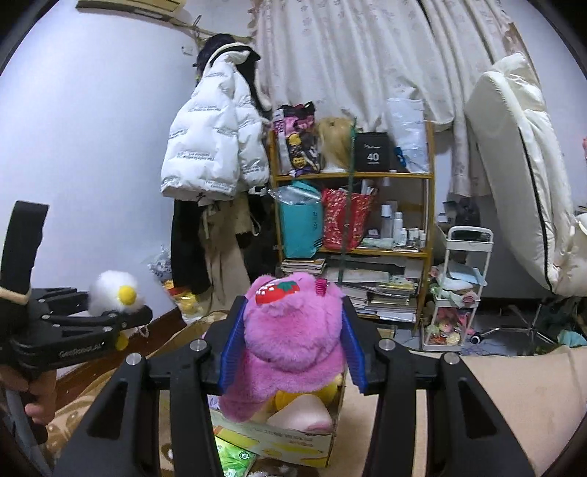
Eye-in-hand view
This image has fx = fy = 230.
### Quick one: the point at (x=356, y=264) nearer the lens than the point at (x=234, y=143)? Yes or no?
No.

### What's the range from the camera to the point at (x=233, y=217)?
40.8 inches.

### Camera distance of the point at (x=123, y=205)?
34.5 inches.

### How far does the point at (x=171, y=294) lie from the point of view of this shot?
39.7 inches.

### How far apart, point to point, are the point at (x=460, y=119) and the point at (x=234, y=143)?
39.6 inches.

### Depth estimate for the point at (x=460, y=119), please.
27.6 inches.

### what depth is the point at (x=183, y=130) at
26.9 inches.

